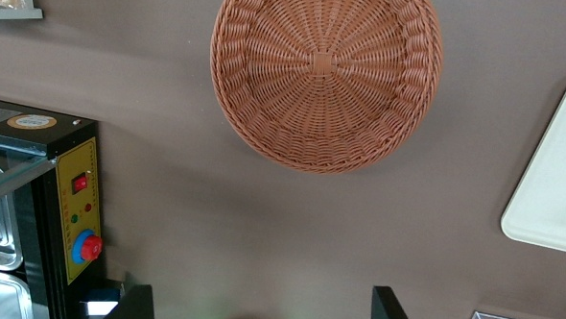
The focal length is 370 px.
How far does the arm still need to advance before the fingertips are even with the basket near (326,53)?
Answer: That'd be 371 millimeters.
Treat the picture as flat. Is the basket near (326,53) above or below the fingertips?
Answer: In the picture, the basket near (326,53) is above the fingertips.
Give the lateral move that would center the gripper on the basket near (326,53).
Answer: 60 millimeters right to line up with the basket near (326,53).
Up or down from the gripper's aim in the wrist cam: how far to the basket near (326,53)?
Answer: 154 millimeters up.
